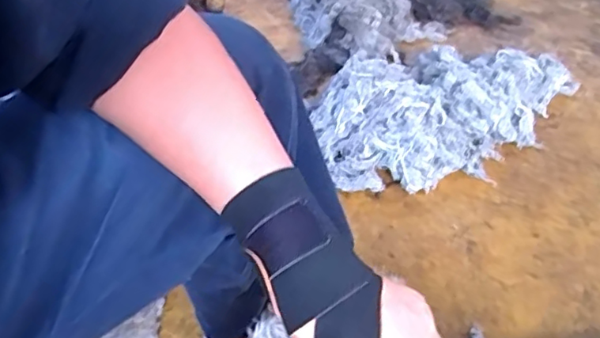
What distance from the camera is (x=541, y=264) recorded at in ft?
2.607

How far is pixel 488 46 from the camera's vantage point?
116.5 cm

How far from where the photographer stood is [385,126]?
0.920 m

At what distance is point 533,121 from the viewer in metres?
0.958

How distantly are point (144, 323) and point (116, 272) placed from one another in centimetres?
41.3

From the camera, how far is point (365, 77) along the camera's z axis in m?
0.934

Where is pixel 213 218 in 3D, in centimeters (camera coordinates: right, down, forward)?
(-6.1, 3.5, 42.8)

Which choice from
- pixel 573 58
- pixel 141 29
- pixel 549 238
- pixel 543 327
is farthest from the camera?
pixel 573 58

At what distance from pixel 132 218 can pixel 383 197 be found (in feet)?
1.833

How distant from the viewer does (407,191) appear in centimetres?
91.8

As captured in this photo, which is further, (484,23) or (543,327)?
(484,23)

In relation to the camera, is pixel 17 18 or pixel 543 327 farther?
pixel 543 327

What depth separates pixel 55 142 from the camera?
398 millimetres

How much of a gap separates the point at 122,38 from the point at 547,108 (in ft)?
2.860

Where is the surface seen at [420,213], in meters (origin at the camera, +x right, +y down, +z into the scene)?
(0.196, 0.071, 0.892)

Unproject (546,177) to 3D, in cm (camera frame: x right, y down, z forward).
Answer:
(42.1, 1.6, 90.5)

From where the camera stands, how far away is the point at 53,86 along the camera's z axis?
343mm

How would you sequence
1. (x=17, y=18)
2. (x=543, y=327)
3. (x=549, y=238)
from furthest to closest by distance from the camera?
(x=549, y=238), (x=543, y=327), (x=17, y=18)

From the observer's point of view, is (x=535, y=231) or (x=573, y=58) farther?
(x=573, y=58)

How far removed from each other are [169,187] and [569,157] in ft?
2.481

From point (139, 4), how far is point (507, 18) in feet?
3.436

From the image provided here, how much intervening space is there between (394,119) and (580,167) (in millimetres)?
334

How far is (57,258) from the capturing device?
1.326 ft
